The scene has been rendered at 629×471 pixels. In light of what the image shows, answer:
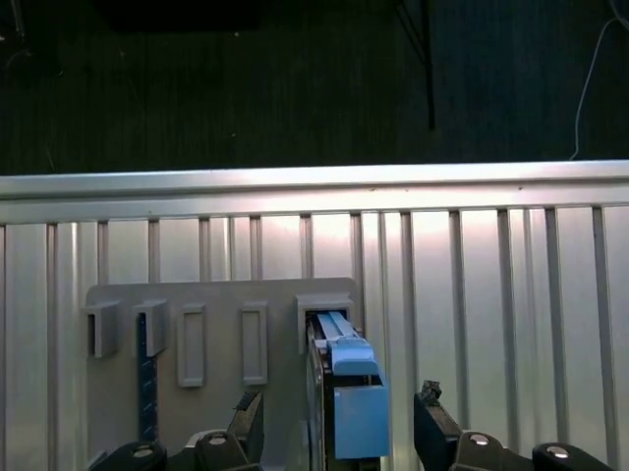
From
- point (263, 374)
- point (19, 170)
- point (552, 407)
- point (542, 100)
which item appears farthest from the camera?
point (542, 100)

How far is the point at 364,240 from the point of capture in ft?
1.007

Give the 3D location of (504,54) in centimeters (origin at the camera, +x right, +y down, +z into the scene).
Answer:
(58.5, -57.1, 118.4)

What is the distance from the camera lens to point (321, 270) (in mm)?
304

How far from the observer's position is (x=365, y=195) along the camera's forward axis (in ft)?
1.012

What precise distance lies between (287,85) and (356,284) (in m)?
0.973

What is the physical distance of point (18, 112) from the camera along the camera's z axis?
3.633ft

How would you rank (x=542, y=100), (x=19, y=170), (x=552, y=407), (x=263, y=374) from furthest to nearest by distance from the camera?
1. (x=542, y=100)
2. (x=19, y=170)
3. (x=552, y=407)
4. (x=263, y=374)

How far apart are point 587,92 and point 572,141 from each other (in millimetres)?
168

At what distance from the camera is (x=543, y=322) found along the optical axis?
12.12 inches

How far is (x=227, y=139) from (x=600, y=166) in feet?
3.181

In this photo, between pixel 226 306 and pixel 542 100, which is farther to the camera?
pixel 542 100

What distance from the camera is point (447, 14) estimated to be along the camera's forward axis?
1.178 m

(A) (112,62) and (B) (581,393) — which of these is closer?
(B) (581,393)

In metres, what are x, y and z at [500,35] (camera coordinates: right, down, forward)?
(0.574, -0.631, 1.187)

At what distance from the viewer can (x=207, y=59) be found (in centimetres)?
113.0

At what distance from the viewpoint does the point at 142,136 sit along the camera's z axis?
43.91 inches

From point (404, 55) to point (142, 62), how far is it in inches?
30.35

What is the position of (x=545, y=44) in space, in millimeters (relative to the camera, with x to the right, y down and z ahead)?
(721, -609, 1198)

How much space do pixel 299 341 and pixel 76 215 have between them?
198mm

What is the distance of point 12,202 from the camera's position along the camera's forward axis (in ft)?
0.979

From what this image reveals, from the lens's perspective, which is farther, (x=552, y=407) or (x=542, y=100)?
(x=542, y=100)

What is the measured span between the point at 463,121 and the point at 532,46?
0.338 meters
